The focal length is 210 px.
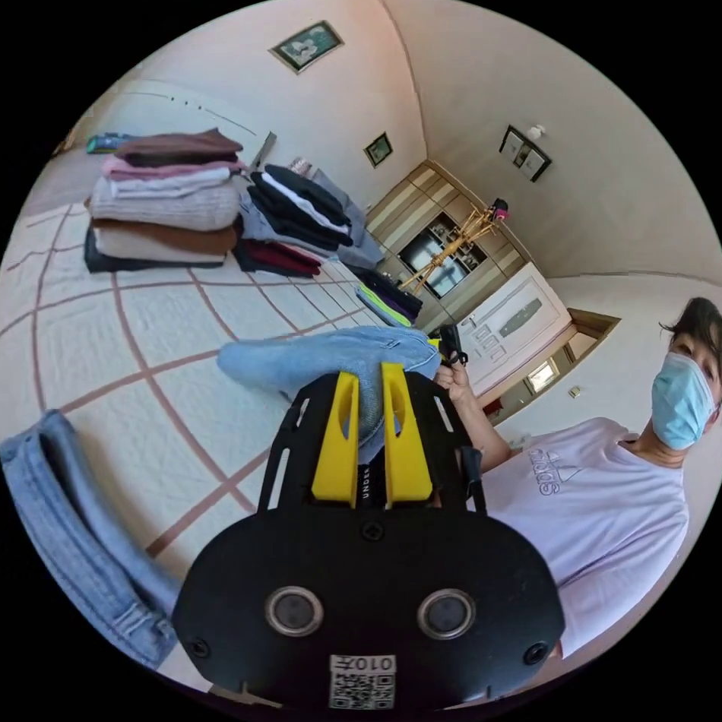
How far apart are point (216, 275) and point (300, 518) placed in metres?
0.754

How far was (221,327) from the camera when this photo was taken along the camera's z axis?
469 millimetres

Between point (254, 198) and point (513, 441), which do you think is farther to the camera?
point (513, 441)

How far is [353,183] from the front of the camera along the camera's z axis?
10.352 feet

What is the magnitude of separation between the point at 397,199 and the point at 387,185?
0.417m

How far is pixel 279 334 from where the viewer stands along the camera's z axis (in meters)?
0.620

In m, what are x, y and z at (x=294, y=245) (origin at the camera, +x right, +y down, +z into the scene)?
(-0.266, -0.463, 0.758)

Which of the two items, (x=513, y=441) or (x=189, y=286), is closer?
(x=189, y=286)

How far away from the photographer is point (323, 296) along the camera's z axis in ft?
3.413

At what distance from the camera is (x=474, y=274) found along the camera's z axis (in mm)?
4254

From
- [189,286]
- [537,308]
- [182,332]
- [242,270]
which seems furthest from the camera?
[537,308]

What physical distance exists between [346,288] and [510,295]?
104.72 inches

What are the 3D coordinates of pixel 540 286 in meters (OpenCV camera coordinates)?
(2.658, -1.131, 2.370)

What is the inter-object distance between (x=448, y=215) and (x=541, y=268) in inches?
95.48

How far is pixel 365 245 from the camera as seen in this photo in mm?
4167

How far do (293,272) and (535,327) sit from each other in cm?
333.0

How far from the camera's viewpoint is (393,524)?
0.153ft

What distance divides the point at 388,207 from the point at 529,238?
3.223m

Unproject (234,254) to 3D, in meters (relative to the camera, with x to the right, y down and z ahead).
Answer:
(-0.501, -0.425, 0.699)

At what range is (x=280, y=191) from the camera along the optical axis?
575mm

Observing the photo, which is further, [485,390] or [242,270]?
[485,390]

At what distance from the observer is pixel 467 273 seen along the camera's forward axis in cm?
437.9

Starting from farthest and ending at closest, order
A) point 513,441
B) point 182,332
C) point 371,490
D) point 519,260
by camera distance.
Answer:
point 519,260
point 513,441
point 371,490
point 182,332
